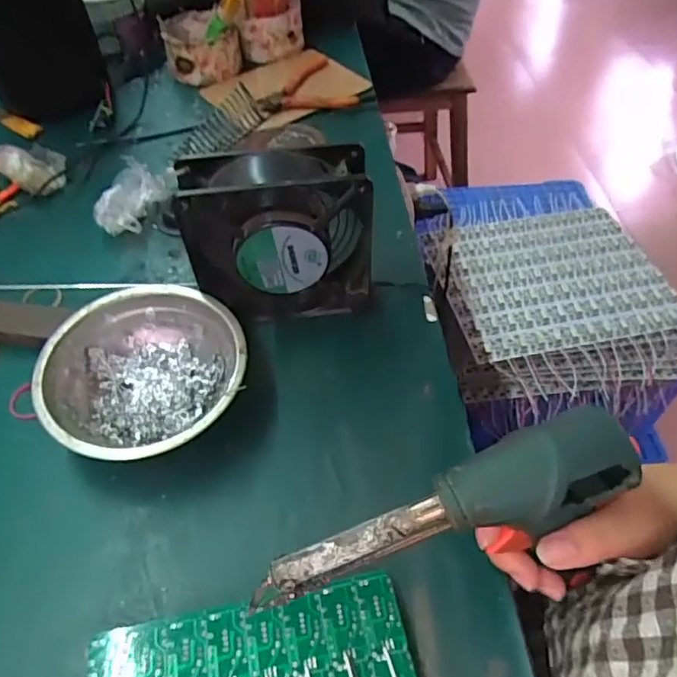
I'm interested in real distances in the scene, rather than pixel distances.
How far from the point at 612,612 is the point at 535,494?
2.92 inches

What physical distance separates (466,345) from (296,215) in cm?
41.1

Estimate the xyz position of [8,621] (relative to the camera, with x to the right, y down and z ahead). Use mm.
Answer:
(-175, 150, 287)

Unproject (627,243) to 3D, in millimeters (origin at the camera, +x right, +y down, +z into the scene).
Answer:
(420, -137, 815)

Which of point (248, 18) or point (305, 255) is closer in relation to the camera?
point (305, 255)

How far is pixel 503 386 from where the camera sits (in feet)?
2.441

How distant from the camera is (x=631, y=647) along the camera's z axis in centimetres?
23.5

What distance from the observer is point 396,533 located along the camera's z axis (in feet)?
0.799

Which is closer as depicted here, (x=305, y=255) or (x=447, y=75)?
(x=305, y=255)

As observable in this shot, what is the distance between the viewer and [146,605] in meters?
0.291

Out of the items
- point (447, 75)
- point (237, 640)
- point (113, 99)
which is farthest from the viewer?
point (447, 75)

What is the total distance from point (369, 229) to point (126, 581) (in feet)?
0.838

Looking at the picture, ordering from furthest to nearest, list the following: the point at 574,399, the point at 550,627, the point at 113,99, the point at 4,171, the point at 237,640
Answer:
the point at 574,399 > the point at 113,99 > the point at 4,171 > the point at 550,627 > the point at 237,640

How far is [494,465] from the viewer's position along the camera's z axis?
0.245 m

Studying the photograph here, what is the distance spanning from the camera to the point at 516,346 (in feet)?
2.271

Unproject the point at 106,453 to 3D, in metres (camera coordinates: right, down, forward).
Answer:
(-0.131, 0.065, 0.310)

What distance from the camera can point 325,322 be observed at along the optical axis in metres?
0.419

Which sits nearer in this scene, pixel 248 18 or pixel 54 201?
pixel 54 201

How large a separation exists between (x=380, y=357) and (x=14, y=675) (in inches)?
10.88

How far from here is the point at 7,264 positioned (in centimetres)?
46.9

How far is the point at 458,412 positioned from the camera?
0.364 metres

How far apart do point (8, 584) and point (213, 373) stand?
0.167 meters

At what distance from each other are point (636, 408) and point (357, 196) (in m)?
0.606
